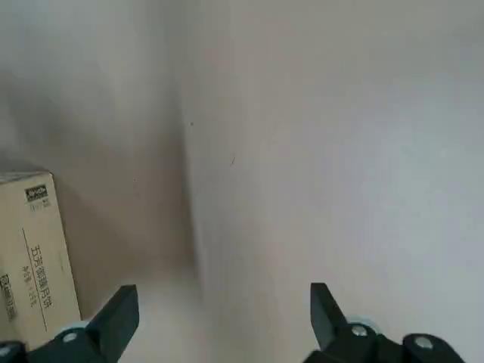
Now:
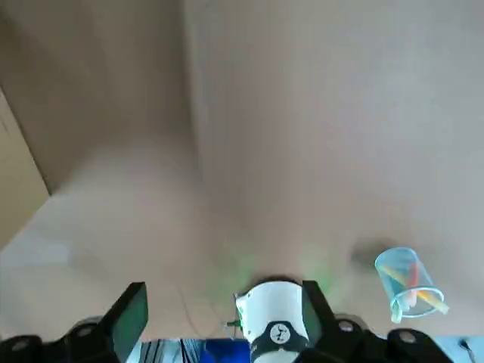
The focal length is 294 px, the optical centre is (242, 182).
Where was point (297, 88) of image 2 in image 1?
[269, 231]
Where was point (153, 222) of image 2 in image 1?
[164, 346]
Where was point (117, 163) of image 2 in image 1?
[138, 294]
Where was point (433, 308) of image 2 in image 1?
out of view
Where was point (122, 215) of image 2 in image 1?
[138, 340]
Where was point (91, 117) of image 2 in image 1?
[122, 260]
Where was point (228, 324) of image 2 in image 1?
out of view
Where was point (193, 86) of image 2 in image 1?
[196, 235]
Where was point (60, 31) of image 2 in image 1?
[110, 206]
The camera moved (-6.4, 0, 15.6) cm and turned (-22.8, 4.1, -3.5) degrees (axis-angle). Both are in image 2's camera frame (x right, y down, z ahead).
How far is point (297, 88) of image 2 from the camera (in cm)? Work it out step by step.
Same point in image 1: (269, 231)
Lens distortion: small
With the camera's turn undone = (269, 231) rotated by (22.8, -4.1, 3.5) degrees = (248, 113)
Disparity in x = 248 - 297 = -49 px
Pixels from centre = 248 - 242 = 6 px
Depth = (focal length * move right - pixels from centre * move ahead) / disparity = (294 * (-6.4) - 6 * 15.6) / (-49) = (-1881.6 - 93.6) / (-49) = -1975.2 / (-49) = 40.3 cm
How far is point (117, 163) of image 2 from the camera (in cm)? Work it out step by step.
Same point in image 1: (138, 294)
Lens distortion: small
With the camera's turn undone = (138, 294) rotated by (22.8, -4.1, 3.5) degrees = (118, 167)
Disparity in y = 167 - 163 = 4 px, too small to triangulate
Depth: about 47.7 cm
